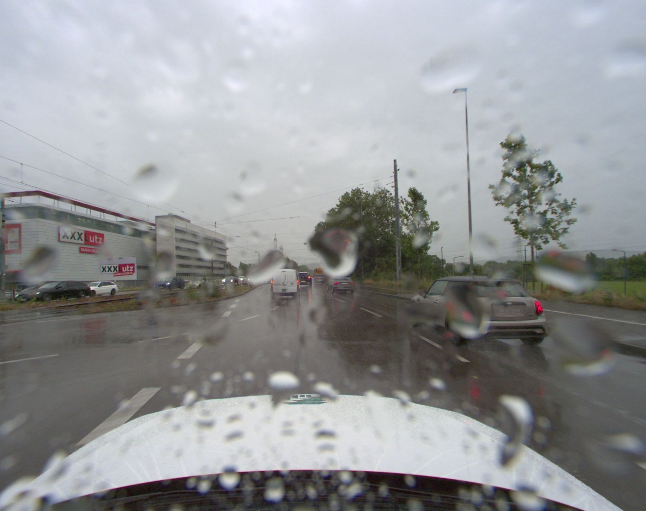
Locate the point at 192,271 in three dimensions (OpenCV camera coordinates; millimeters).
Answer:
(-6577, 817, 15904)

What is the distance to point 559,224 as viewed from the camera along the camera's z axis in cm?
1764

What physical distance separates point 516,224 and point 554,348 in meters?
12.2

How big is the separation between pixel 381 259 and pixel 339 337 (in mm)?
37550

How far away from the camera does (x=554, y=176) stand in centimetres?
1630

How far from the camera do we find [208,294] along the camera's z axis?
18.8 metres

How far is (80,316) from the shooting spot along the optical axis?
12472 millimetres

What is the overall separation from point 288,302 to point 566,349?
1360 cm

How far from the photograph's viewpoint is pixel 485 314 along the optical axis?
6282mm

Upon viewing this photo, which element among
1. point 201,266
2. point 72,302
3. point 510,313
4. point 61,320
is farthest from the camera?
point 72,302

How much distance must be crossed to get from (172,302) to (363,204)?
37.2 metres

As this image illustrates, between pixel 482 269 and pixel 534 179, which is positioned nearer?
pixel 534 179

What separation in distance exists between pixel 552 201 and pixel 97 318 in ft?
73.2

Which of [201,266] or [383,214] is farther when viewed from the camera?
[383,214]

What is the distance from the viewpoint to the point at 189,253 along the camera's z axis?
51.8 ft

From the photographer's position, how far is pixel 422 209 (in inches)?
1151

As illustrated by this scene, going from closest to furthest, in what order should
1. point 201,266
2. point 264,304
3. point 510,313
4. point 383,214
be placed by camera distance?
point 510,313 → point 201,266 → point 264,304 → point 383,214

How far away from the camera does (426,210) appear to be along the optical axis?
2864cm

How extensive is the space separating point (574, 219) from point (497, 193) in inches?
139

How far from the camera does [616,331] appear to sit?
25.5 feet

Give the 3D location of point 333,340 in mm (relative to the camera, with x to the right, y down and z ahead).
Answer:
(204, 1928, 7522)

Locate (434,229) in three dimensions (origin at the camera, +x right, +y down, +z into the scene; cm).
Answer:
(933, -210, 2903)

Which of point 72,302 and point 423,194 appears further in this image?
point 423,194
